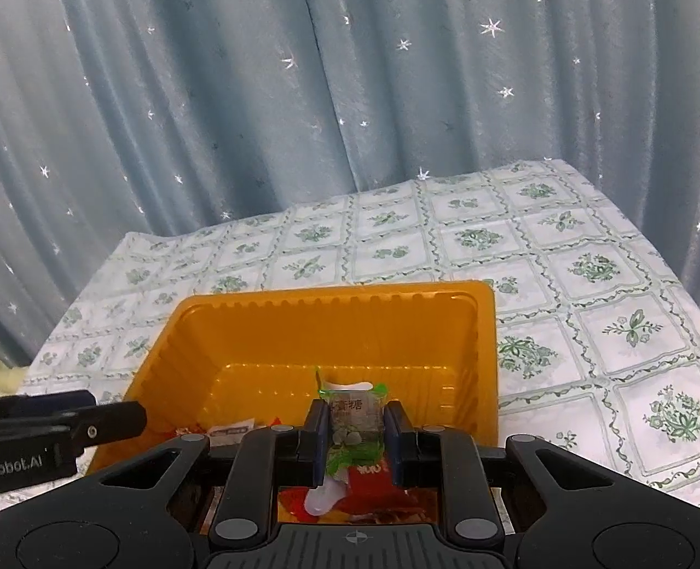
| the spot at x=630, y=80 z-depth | 52cm |
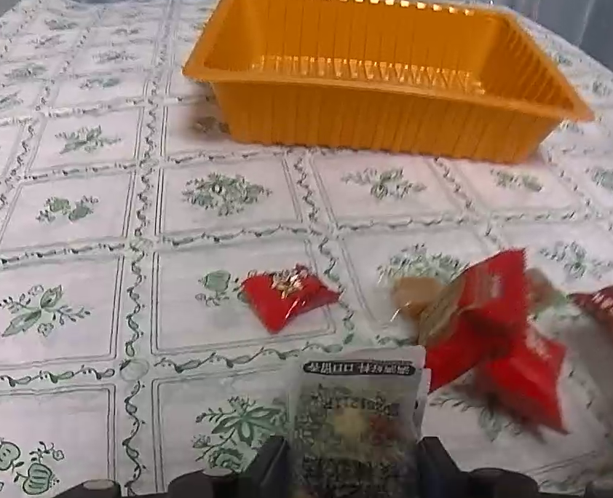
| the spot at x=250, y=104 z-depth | 34cm |
